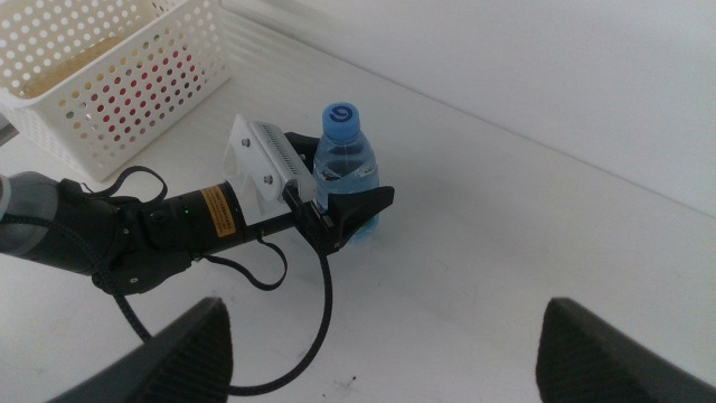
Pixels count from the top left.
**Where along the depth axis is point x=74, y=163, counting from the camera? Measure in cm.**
Estimated at 55.9 centimetres.

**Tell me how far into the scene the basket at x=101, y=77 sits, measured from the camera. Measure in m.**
The basket at x=101, y=77 sits about 0.504 metres away.

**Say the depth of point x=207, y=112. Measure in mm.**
Close to 662 millimetres.

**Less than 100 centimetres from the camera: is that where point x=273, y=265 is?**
yes

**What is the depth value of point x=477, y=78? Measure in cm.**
Approximately 61.1 centimetres.

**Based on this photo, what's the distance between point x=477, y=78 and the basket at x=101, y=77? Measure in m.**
About 0.415 metres.

